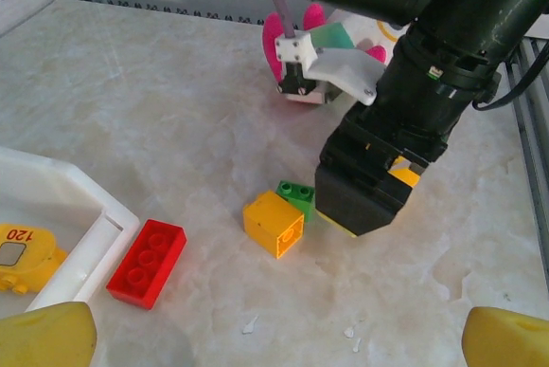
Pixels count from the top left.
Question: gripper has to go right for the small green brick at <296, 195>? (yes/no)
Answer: yes

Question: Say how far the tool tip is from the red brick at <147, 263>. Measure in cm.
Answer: about 21.3 centimeters

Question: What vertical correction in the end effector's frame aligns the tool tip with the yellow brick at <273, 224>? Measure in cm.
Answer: down 8.0 centimeters

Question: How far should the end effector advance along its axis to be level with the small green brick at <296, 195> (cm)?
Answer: about 20.8 centimeters

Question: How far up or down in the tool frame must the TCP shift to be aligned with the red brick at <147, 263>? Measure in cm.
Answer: down 10.2 centimeters

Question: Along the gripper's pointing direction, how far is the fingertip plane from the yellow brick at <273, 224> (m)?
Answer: about 0.180 meters

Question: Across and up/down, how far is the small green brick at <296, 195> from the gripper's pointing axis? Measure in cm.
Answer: right 1.6 centimeters and down 7.0 centimeters

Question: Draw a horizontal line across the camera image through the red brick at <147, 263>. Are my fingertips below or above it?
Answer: below

